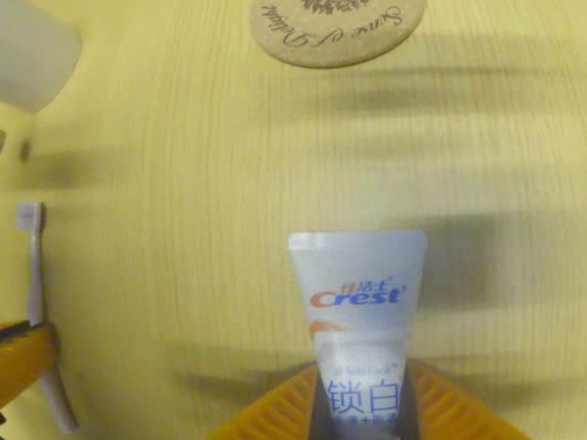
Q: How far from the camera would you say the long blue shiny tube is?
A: Long blue shiny tube not found.
Q: How much farther away does the spot at pixel (505, 152) sit than the spot at pixel (340, 317)?
A: 2.1 centimetres.
Q: Work out whether the cork coaster or the spot at pixel (579, 231) is the more distant one.
A: The cork coaster.
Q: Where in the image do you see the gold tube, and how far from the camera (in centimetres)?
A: No gold tube in this image.
Q: distance camera the toothpaste tube
A: 11.6 centimetres.
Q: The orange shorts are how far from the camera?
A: Not visible.
Q: What's the depth of the spot at pixel (537, 155) in this frame?
A: 13.3 centimetres.
